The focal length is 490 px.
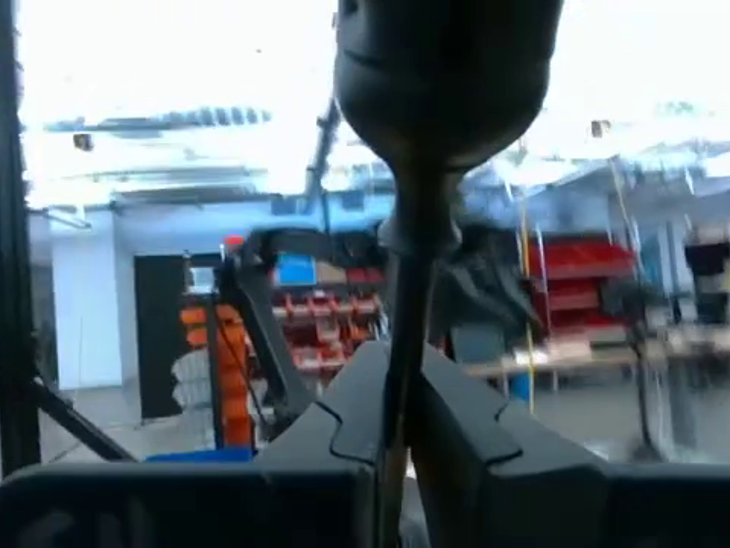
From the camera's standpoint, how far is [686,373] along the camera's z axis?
3080 millimetres

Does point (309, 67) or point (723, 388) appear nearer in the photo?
point (309, 67)

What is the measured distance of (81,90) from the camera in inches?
123.45

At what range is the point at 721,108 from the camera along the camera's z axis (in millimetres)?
3868

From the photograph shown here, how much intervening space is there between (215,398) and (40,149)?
8.426 feet

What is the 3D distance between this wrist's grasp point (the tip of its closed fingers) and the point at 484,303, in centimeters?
34.7

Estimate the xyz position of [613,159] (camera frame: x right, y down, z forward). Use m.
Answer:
(2.210, -1.022, 4.485)

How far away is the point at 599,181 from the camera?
4682mm

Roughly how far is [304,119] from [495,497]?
379.9cm

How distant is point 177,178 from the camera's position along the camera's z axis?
167.42 inches

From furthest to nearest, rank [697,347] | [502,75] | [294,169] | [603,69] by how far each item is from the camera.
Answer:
[294,169] → [603,69] → [697,347] → [502,75]

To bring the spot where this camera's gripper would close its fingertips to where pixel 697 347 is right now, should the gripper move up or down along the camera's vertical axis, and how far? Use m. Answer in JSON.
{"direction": "down", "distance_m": 0.370}

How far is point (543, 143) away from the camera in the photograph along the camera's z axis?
4.22 m

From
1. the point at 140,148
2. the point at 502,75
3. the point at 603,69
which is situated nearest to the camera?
the point at 502,75

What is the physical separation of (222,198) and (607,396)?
372.1 cm

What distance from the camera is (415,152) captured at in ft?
0.23

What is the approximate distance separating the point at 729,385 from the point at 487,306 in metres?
4.36

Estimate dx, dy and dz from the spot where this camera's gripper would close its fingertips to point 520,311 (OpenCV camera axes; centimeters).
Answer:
(13.8, 1.5, 35.2)

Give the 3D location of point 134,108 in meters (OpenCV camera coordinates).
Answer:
(-1.609, -1.149, 3.357)

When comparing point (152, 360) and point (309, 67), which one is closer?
point (309, 67)

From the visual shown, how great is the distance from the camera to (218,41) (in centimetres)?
286.5

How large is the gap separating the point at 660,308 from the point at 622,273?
2.245ft

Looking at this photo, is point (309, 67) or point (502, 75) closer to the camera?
point (502, 75)

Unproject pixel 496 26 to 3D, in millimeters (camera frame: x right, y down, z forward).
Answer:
(17, -31, 63)

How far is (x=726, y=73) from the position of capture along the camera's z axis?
3.52 m

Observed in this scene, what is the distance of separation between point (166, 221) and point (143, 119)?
120.7cm

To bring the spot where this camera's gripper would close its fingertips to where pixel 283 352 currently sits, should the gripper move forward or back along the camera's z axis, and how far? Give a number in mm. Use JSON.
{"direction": "forward", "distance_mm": 606}
